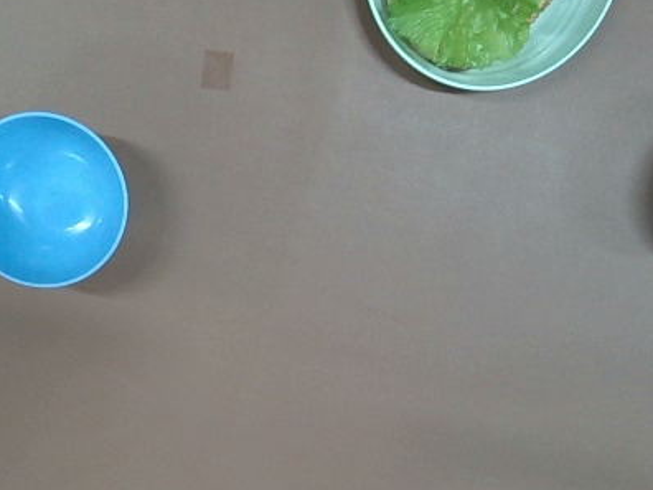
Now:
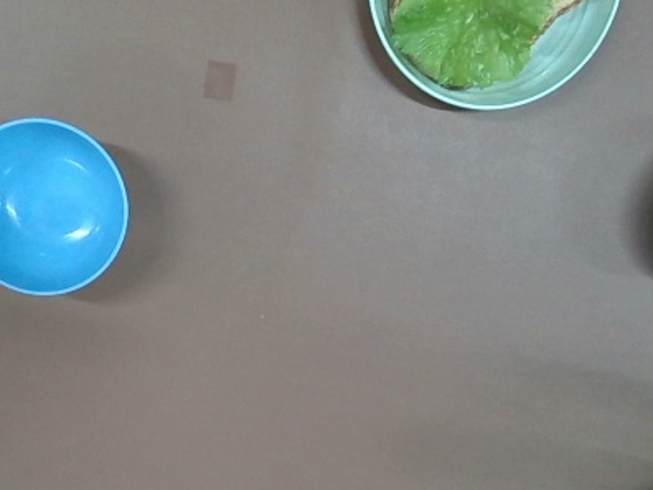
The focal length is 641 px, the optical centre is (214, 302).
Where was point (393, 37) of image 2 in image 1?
[389, 19]
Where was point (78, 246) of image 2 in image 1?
[80, 239]
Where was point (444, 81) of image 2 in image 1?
[442, 63]
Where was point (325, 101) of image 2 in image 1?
[323, 87]
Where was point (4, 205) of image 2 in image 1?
[6, 199]
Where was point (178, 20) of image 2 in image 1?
[174, 11]
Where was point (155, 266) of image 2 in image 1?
[158, 257]
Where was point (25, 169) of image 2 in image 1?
[26, 163]
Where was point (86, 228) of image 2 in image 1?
[88, 220]
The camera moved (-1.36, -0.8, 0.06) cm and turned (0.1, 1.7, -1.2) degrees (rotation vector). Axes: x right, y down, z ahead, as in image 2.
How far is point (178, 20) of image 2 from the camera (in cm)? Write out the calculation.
In image 1: (174, 11)
Lens distortion: small
Without the rotation = (174, 11) rotated by (-0.1, -1.7, 1.2) degrees = (161, 11)
Parallax in x = 161 − 178 = -17 px
Pixels from centre = 161 − 214 = -53 px
Depth = (focal length × move right − pixels from centre × move ahead) / parallax = (641 × (-1.36) − (-53) × 0.06) / (-17) = (-871.76 − (-3.18)) / (-17) = -868.58 / (-17) = 51.1 cm
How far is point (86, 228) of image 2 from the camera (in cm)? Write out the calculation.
In image 1: (88, 220)
Lens distortion: small
Without the rotation = (88, 220) rotated by (-0.1, -1.7, 1.2) degrees = (70, 218)
Parallax in x = 70 − 86 = -16 px
Pixels from centre = 70 − 214 = -144 px
Depth = (focal length × move right − pixels from centre × move ahead) / parallax = (641 × (-1.36) − (-144) × 0.06) / (-16) = (-871.76 − (-8.64)) / (-16) = -863.12 / (-16) = 53.9 cm
